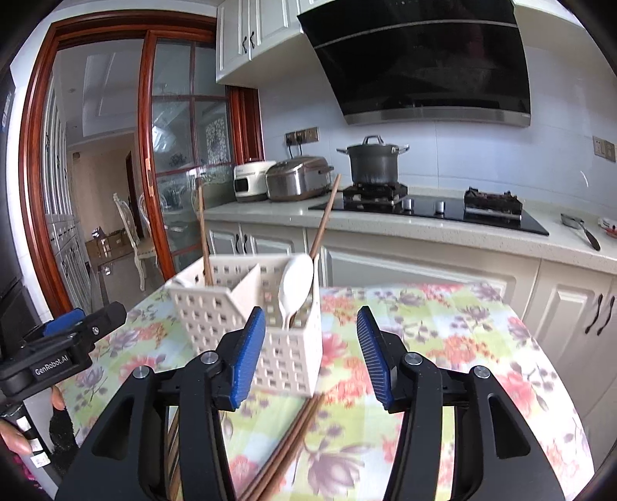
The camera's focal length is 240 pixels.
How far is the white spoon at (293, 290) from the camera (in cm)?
24.0
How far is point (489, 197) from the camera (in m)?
0.615
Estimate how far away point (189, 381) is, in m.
0.062
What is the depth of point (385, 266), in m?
0.678
